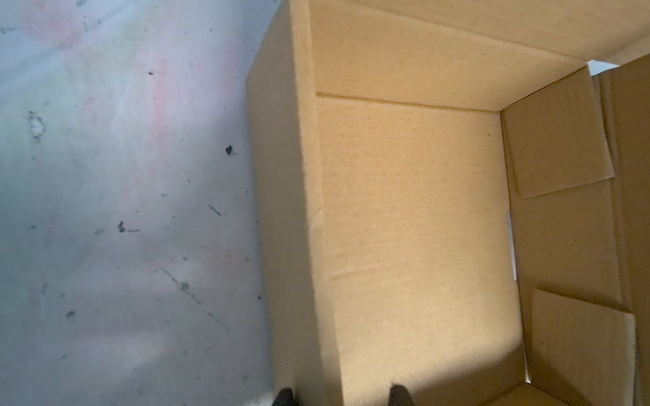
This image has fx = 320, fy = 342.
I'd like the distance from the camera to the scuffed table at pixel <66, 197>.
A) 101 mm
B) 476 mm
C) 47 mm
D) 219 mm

A

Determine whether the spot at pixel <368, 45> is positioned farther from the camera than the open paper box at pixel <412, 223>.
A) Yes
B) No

B

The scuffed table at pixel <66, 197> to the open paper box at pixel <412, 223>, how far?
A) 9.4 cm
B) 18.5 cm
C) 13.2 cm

C

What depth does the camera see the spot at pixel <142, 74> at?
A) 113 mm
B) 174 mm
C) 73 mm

A

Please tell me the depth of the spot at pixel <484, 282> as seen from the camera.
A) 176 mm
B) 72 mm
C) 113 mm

A

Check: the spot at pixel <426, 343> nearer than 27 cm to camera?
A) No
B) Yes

B

